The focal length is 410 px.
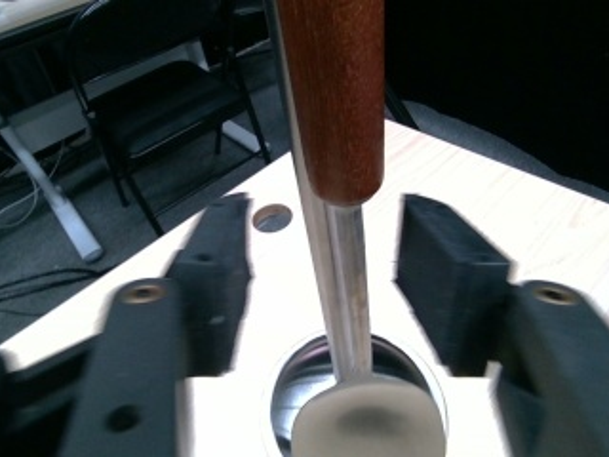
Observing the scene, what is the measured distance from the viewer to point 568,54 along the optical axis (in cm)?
99.1

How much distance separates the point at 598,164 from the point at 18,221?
2033 millimetres

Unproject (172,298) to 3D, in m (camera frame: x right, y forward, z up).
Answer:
(-0.023, 0.071, -0.012)

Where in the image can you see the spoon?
(341,191)

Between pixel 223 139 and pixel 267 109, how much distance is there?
0.282 meters

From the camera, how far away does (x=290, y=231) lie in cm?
48.6

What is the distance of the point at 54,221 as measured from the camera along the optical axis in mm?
1627

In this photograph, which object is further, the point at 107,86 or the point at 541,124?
the point at 107,86

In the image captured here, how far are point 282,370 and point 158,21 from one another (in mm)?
972

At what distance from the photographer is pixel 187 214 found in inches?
61.04

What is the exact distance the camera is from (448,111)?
1388 mm

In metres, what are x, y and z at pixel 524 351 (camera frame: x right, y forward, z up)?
(0.038, 0.071, -0.021)

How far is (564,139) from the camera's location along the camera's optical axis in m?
1.114

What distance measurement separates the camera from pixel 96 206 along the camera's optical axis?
5.417 ft

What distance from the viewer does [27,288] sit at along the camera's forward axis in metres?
1.390

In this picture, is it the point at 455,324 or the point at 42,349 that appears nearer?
the point at 455,324

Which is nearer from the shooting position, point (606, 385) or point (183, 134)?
point (606, 385)
